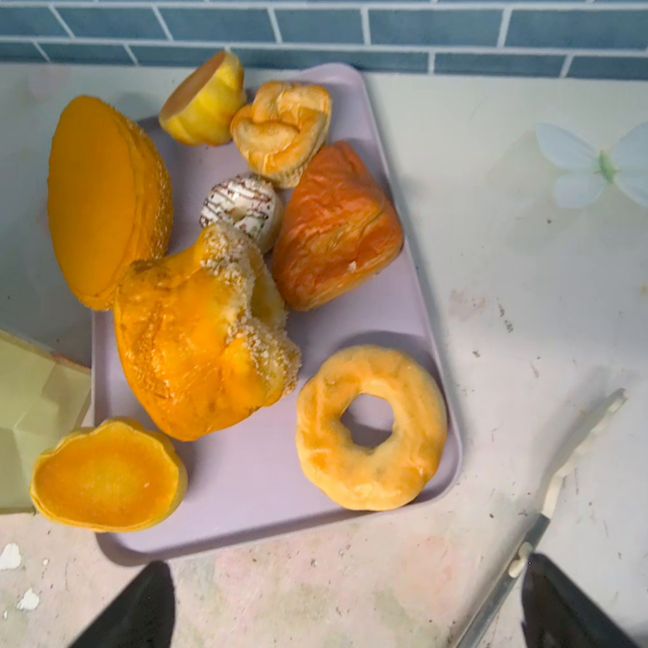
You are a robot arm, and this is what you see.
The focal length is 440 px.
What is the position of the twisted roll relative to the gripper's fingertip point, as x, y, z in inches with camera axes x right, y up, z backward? (-1.8, 8.2, -10.6)
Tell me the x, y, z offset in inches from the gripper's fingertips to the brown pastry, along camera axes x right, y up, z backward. (-0.1, 4.8, -9.3)
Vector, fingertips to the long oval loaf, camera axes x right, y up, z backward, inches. (-7.3, 5.8, -9.9)
